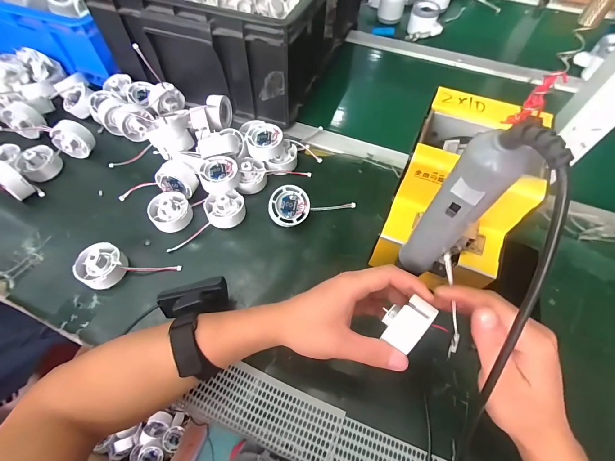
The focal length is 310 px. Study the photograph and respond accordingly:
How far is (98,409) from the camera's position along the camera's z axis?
25.2 cm

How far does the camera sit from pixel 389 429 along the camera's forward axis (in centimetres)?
30.6

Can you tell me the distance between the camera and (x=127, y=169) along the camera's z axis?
48.6 centimetres

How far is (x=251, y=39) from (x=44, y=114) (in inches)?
15.23

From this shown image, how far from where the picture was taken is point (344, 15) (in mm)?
673

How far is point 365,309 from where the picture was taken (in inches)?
12.10

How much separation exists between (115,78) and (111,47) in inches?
1.93

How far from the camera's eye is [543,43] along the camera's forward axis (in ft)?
2.779

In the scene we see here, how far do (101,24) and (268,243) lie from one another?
0.465 metres

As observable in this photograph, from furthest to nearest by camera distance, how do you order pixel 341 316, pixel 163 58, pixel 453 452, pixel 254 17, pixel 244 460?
pixel 163 58 > pixel 244 460 > pixel 254 17 > pixel 453 452 > pixel 341 316

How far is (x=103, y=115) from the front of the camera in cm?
51.1

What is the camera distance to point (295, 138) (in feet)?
1.721

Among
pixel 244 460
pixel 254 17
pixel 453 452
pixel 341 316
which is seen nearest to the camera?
pixel 341 316

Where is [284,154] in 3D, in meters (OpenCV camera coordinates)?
(-0.036, -0.118, 0.492)

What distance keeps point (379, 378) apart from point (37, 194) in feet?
1.803

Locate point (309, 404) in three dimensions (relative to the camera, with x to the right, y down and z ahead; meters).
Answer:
(0.002, 0.182, 0.320)

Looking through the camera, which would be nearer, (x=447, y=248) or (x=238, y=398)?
(x=447, y=248)

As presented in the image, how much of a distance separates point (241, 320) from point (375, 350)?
0.127 metres

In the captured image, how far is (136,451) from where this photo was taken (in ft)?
2.404

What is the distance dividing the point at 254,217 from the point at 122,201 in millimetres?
205

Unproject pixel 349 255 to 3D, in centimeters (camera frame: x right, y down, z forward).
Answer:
(5.6, 3.4, 41.8)

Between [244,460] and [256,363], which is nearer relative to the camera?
[256,363]

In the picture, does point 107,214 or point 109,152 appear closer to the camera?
point 107,214
